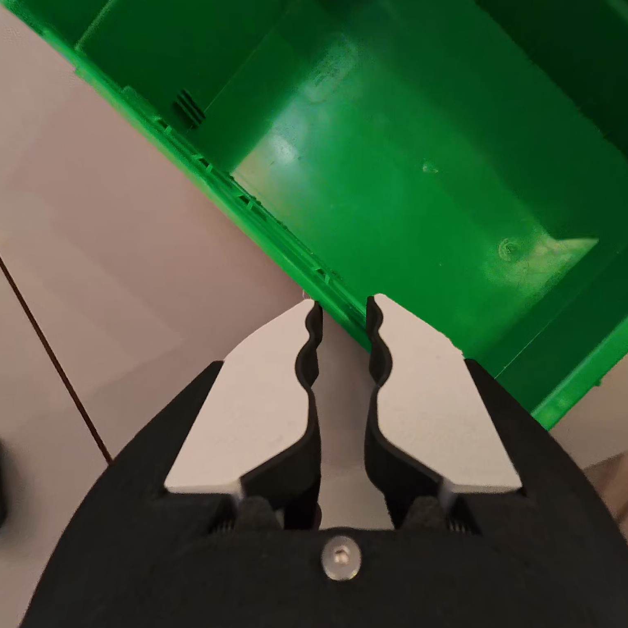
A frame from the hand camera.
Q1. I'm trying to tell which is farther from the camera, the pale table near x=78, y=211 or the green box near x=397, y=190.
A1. The pale table.

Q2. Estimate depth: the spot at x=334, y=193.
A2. 21.3 cm.

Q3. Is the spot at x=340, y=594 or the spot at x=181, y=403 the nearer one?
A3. The spot at x=340, y=594.

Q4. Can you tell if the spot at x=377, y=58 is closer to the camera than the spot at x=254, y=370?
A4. No.

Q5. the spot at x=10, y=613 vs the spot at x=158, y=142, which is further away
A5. The spot at x=10, y=613.

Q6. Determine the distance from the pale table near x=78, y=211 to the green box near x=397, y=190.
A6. 21.2 cm.

